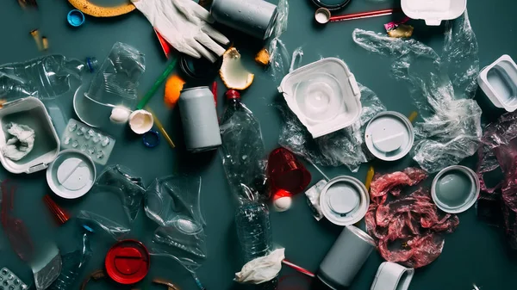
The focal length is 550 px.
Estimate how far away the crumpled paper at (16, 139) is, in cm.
205.3
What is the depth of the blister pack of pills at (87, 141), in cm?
209.0
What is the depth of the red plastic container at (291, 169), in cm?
208.8
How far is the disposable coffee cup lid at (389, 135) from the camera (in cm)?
212.1
